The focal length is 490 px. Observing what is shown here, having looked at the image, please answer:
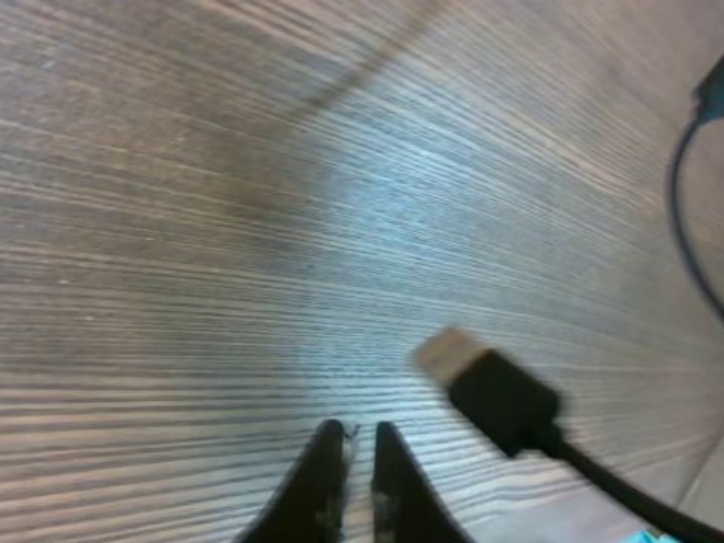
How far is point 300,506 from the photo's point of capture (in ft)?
0.202

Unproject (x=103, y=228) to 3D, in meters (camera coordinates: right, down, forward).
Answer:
(-0.080, -0.013, 0.150)

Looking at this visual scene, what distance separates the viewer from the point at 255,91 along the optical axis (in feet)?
0.516

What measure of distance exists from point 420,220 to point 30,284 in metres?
0.147

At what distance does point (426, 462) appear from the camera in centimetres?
30.5

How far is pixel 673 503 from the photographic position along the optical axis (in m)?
0.724

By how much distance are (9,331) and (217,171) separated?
0.262 ft

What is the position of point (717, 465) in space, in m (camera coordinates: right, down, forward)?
(0.529, 0.289, 0.718)

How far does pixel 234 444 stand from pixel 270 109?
0.466 ft

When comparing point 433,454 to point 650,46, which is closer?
point 650,46

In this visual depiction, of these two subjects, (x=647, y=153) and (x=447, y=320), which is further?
(x=647, y=153)

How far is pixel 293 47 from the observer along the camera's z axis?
15.8 cm

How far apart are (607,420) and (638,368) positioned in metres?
0.054

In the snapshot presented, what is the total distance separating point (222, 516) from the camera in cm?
23.0

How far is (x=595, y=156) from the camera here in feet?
0.874

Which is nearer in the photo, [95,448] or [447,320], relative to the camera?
[95,448]

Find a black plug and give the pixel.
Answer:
[487, 386]

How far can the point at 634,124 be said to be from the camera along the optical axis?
274 mm
